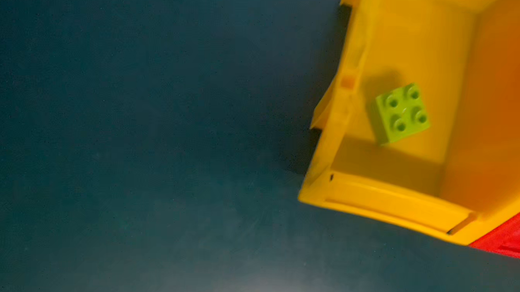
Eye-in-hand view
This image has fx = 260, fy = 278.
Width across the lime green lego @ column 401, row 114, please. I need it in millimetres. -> I'd estimate 35 mm.
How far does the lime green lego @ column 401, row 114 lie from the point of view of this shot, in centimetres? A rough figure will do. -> Around 18 cm.
